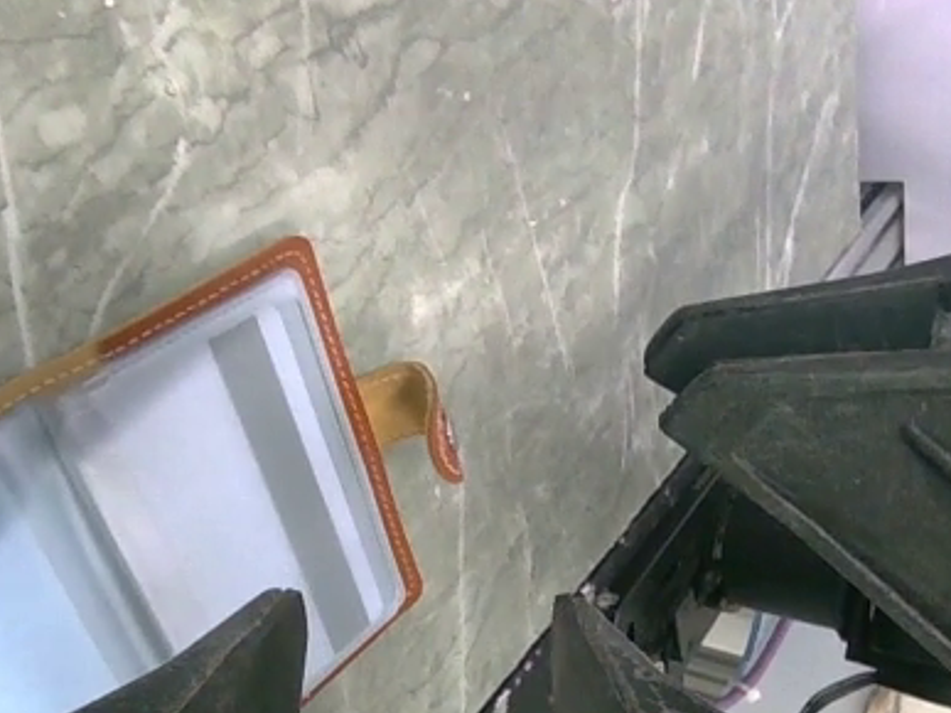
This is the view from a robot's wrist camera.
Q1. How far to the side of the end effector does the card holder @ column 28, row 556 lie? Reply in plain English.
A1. Close to 7.9cm to the left.

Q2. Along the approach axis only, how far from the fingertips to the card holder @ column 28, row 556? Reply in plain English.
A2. 2.0cm.

